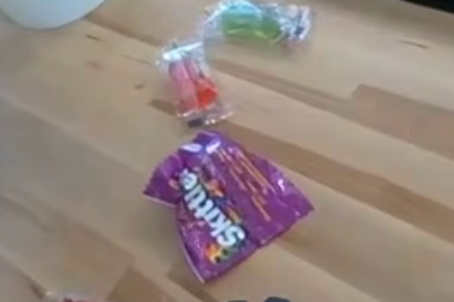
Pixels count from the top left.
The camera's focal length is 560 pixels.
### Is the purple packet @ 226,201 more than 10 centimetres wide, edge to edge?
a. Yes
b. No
b.

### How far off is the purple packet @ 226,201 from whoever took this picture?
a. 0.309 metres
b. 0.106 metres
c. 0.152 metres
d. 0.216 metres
a.

